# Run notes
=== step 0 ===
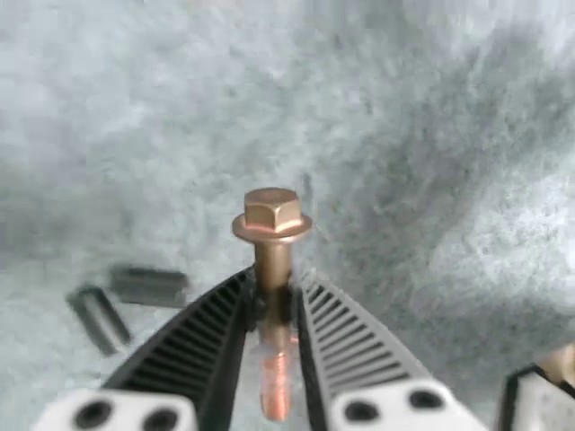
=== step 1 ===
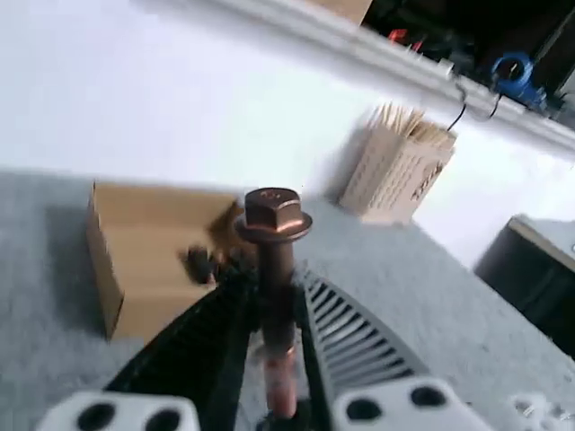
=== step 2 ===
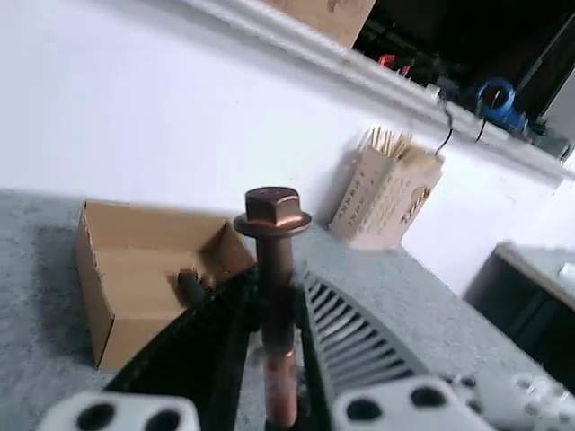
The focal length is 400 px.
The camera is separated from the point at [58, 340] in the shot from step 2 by 0.290 m.
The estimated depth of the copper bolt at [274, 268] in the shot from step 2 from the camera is 0.111 m.
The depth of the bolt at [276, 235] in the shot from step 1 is 0.104 m.
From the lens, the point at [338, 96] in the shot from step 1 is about 0.568 m away.
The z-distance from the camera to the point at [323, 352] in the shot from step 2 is 0.086 m.
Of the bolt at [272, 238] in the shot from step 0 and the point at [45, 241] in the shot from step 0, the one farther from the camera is the point at [45, 241] in the shot from step 0.
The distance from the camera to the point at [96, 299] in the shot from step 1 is 0.317 m.
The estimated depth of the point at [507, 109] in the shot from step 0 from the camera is 0.210 m.
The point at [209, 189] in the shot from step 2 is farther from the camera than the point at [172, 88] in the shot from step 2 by 0.100 m.
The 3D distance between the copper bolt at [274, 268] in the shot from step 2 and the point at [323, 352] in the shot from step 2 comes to 0.031 m.
